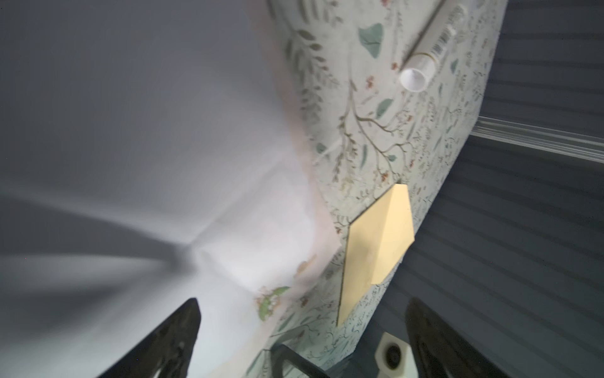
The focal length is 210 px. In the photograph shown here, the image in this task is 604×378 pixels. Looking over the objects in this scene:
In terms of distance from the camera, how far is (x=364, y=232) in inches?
10.91

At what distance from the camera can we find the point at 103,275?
0.08m

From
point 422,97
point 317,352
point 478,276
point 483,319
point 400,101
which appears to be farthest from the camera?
point 478,276

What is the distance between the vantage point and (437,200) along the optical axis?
634 millimetres

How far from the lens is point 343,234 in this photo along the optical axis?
0.773 ft

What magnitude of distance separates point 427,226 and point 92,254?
70.7 centimetres

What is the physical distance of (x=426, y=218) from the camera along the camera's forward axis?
2.073ft

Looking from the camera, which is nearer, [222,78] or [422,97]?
[222,78]

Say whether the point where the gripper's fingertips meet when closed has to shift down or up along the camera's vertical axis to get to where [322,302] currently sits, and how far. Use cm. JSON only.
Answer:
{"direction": "down", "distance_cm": 8.2}

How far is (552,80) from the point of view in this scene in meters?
0.45

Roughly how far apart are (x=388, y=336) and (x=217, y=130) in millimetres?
251

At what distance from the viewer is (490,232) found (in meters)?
0.55

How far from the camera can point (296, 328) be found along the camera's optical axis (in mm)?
241

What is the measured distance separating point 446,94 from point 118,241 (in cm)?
40.5

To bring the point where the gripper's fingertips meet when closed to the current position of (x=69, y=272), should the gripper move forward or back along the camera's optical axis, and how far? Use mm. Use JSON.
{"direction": "back", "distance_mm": 19}

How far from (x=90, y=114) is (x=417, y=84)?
0.22 m

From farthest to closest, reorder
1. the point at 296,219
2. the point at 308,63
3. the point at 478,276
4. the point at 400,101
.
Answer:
the point at 478,276, the point at 400,101, the point at 296,219, the point at 308,63

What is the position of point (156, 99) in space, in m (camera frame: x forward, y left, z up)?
(0.075, 0.052, 0.030)

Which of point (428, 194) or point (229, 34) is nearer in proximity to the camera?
point (229, 34)

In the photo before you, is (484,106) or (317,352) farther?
(484,106)

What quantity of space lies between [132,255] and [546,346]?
0.72m

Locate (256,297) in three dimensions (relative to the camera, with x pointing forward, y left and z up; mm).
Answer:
(163, 35, -78)

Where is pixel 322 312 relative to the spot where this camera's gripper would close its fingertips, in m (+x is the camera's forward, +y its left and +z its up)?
(0.187, -0.028, -0.101)

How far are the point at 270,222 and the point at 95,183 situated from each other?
89 mm

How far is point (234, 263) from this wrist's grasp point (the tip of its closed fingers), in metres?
0.06

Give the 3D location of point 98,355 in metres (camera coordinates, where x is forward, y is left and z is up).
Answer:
(0.094, 0.090, -0.069)

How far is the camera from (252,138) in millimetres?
109
